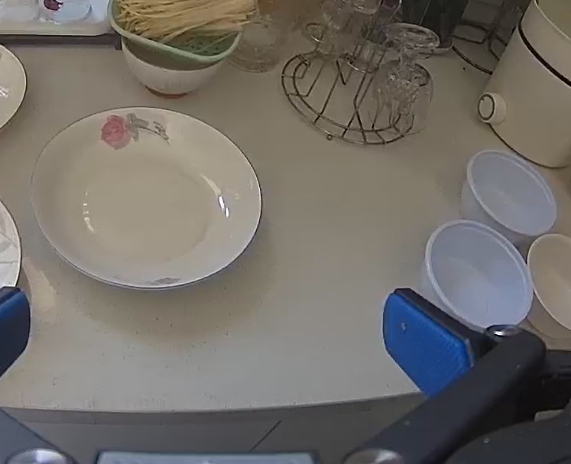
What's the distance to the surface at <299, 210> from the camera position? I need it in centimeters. The camera is 56.4 centimeters from the surface at <299, 210>.
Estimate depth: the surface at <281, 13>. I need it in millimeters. 612 millimeters or so.
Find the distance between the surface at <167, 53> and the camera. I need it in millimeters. 521 millimeters from the camera.
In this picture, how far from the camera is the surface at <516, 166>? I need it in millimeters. Maybe 640 millimeters.
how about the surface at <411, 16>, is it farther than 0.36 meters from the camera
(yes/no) yes
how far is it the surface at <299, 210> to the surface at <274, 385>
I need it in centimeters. About 18.6 centimeters.
